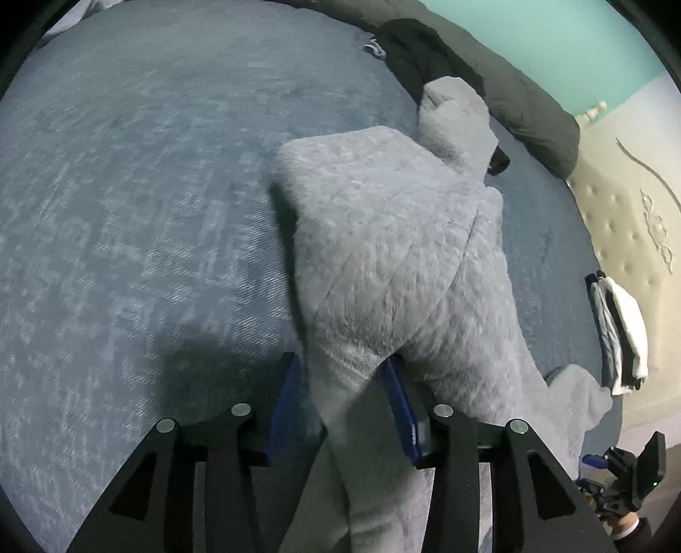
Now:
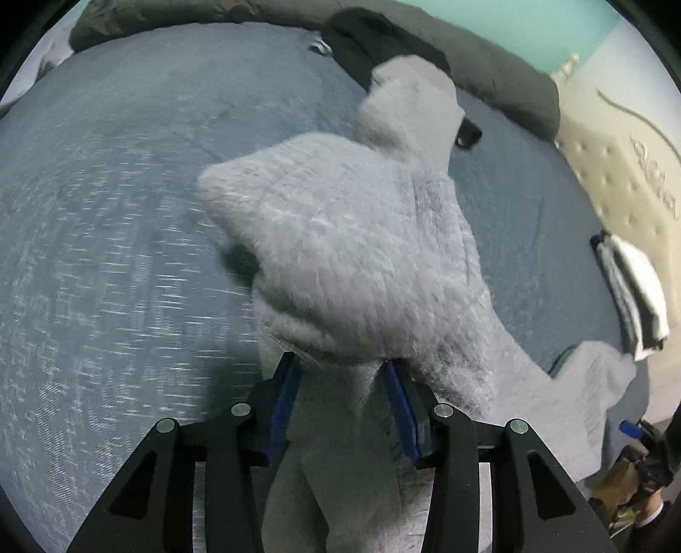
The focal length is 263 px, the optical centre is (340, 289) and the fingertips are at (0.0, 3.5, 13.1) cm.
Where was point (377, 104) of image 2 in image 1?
[439, 119]
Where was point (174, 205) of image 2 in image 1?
[254, 162]
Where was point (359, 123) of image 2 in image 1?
[420, 133]
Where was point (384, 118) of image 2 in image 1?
[444, 134]
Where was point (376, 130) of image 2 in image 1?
[437, 143]
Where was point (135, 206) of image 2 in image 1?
[209, 153]
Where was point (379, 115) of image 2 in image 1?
[441, 130]
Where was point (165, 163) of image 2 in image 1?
[241, 120]
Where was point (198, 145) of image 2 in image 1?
[273, 113]
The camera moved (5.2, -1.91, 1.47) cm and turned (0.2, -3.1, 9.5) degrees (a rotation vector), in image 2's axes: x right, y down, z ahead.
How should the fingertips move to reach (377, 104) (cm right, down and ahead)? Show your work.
In image 1: (439, 119)
Lens distortion: too large to triangulate
Estimated depth ~ 19.2 cm
Right of the camera ~ 3.3 cm
Down from the camera ~ -16.7 cm
From the fingertips = (right, down, depth) - fingertips = (3.3, -16.7, 19.2) - (0.0, 3.5, 13.1) = (3.3, -20.2, 6.1) cm
Between the fingers? no
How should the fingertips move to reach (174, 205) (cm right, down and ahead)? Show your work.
In image 1: (254, 162)
Lens distortion: too large to triangulate
Estimated depth ~ 15.5 cm
Right of the camera ~ -12.0 cm
Down from the camera ~ -6.0 cm
From the fingertips = (right, down, depth) - fingertips = (-12.0, -6.0, 15.5) - (0.0, 3.5, 13.1) = (-12.0, -9.5, 2.4) cm
Between the fingers? no
